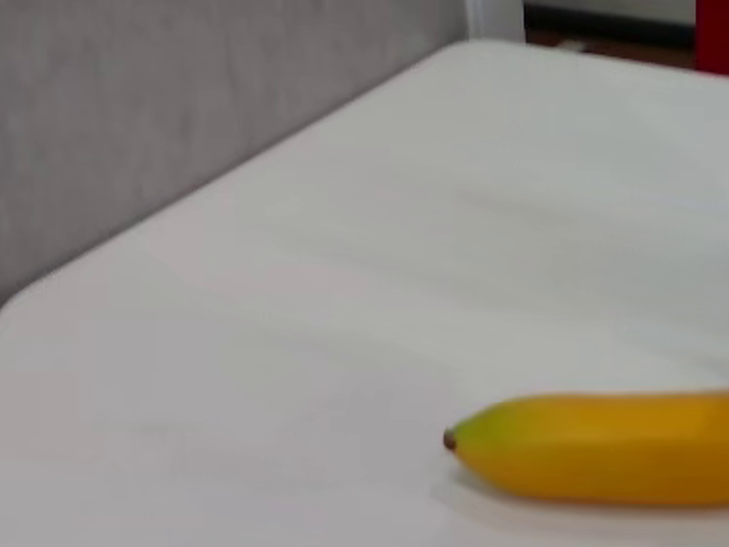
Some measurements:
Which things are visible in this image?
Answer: Banana, white surface, grey panel, partial red object.
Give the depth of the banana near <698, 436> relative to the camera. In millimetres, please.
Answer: 403 mm.
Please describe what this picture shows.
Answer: A yellow banana with a greenish tip lies partly in view on a white surface beside a grey panel, with a bit of something red in the upper right corner.
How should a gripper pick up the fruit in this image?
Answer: Grasp gently around its middle.
